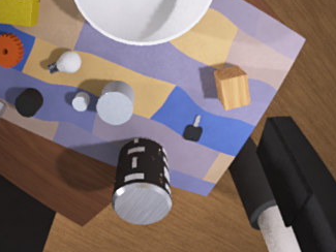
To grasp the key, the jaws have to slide right.
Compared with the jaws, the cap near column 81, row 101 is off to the left.
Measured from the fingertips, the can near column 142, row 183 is 0.23 metres away.
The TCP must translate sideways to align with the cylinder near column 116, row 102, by 0.03 metres left.
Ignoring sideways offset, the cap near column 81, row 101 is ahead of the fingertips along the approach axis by 0.23 metres.
